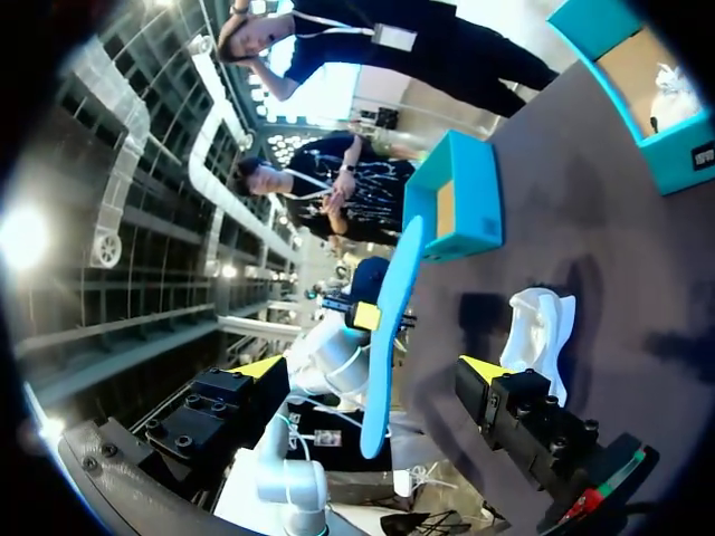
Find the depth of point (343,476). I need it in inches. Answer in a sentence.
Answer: The distance from the camera to point (343,476) is 27.6 in.
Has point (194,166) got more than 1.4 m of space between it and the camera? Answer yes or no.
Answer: yes
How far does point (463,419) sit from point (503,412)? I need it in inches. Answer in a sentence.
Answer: Point (503,412) and point (463,419) are 24.7 in apart.
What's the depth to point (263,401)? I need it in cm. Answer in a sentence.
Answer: Point (263,401) lies at roughly 8.0 cm from the camera.
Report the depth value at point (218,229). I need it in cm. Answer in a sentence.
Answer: The depth of point (218,229) is 490.7 cm.
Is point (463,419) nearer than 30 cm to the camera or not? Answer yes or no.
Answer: no
